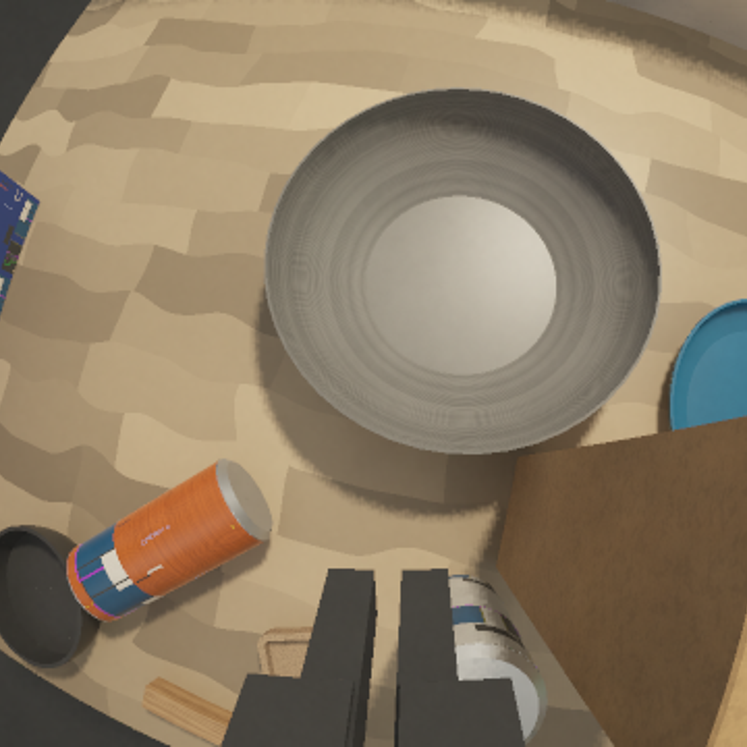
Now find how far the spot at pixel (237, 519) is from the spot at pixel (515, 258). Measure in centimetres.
22.9 cm.
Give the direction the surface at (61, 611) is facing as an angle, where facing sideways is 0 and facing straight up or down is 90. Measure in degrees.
90°.
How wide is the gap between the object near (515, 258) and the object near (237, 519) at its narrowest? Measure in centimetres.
6.9 cm.
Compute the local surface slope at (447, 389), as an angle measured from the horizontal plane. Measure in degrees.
32°.
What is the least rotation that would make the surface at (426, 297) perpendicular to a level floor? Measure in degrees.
90°.
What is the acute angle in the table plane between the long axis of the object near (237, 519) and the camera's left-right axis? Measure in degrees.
29°.
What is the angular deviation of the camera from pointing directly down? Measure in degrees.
12°.
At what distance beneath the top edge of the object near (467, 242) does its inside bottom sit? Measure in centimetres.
5.5 cm.
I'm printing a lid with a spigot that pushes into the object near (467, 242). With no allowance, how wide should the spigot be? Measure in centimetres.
21.7 cm.
